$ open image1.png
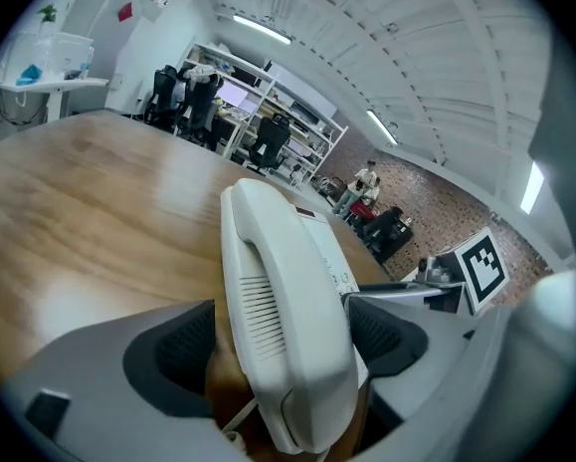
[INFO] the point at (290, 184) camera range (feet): 11.8
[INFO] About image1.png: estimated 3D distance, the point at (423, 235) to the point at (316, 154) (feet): 9.5
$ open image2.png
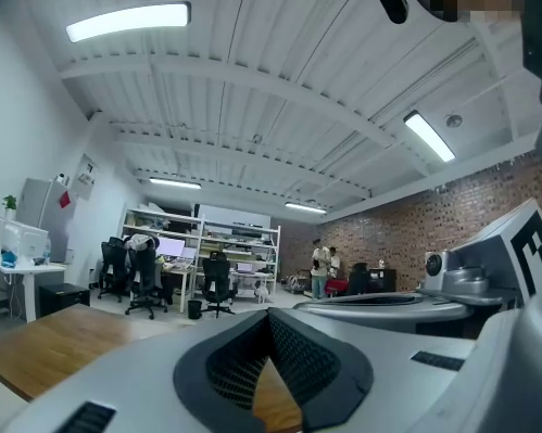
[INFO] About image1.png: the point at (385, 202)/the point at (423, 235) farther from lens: point at (385, 202)
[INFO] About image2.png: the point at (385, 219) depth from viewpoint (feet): 10.2
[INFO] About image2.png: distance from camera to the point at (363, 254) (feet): 11.3
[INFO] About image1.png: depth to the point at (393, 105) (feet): 7.0
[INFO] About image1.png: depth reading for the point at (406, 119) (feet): 7.4
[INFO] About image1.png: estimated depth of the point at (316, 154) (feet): 10.6
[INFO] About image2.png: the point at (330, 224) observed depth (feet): 15.6
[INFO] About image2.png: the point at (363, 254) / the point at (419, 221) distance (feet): 4.7
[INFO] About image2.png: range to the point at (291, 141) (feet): 8.0
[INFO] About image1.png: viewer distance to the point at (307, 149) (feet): 10.2
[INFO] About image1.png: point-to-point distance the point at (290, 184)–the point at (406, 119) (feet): 10.1
